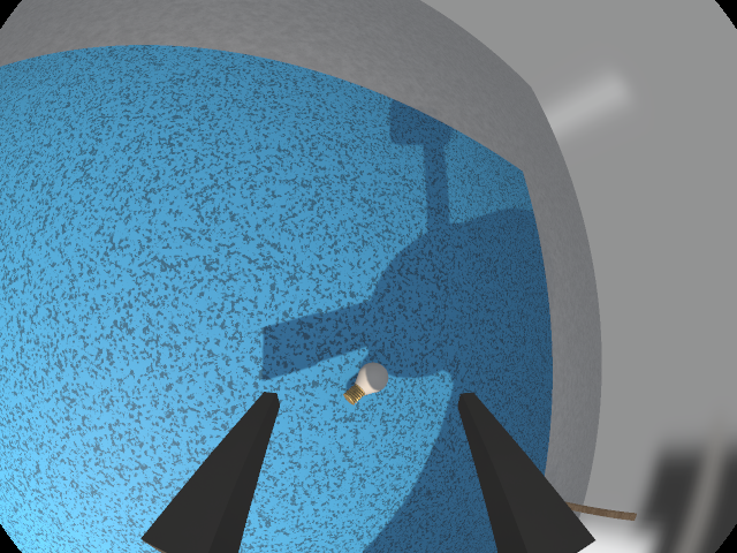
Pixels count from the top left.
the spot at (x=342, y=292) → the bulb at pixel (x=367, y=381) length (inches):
3
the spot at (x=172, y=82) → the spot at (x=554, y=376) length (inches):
111
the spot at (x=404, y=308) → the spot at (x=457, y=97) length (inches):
100
